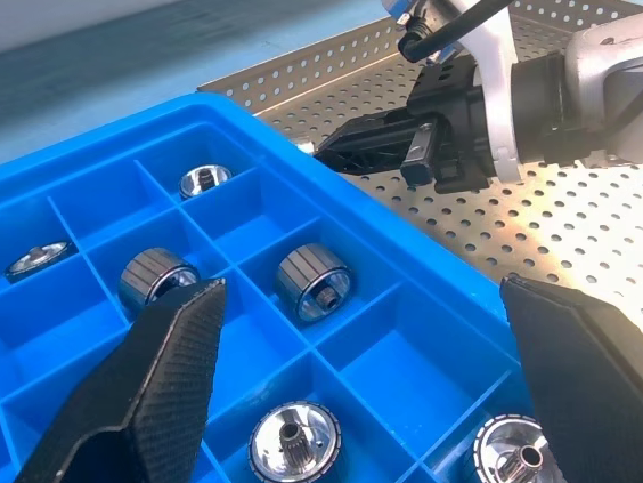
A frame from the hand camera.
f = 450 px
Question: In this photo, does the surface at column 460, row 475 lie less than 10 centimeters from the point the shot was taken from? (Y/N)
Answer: N.

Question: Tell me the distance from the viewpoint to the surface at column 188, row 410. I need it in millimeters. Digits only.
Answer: 77

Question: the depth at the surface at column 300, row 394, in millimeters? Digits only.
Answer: 183

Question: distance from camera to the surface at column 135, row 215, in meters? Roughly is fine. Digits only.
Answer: 0.27

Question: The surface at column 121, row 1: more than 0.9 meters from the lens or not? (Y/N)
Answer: N.

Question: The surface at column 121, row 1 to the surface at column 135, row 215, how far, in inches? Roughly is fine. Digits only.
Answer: 14

